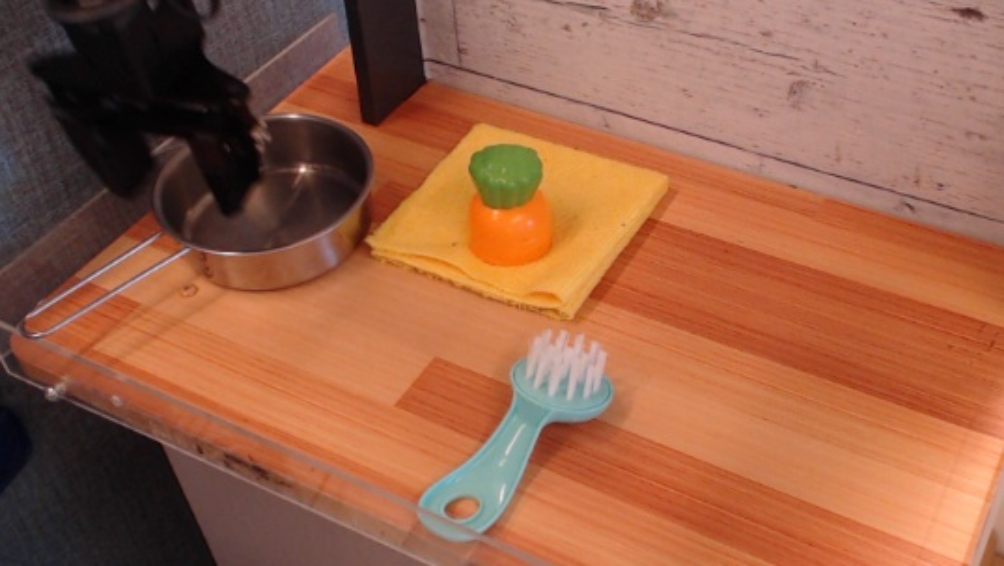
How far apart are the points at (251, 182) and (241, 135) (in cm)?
4.6
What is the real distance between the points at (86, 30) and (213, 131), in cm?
6.0
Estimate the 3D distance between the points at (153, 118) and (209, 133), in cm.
3.3
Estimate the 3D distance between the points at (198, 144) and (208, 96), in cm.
2.2
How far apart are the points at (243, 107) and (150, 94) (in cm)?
3.7
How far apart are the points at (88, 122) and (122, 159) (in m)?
0.03
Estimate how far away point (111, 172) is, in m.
0.51
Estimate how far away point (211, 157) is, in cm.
47.7
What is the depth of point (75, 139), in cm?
49.4
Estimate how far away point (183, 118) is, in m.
0.48
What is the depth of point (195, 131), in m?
0.48
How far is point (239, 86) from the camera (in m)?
0.47
